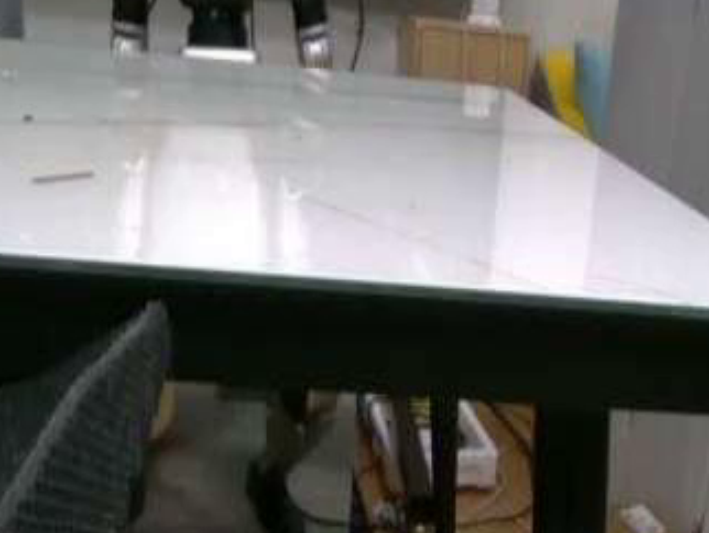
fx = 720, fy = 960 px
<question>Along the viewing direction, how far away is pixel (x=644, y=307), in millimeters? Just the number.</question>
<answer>320</answer>
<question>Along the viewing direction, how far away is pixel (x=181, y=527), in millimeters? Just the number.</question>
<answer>1341</answer>
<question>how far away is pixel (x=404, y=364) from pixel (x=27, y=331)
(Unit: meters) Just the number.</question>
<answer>0.17</answer>
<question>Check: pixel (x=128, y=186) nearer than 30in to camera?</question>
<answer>yes</answer>
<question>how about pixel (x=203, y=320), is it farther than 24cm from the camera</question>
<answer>yes</answer>
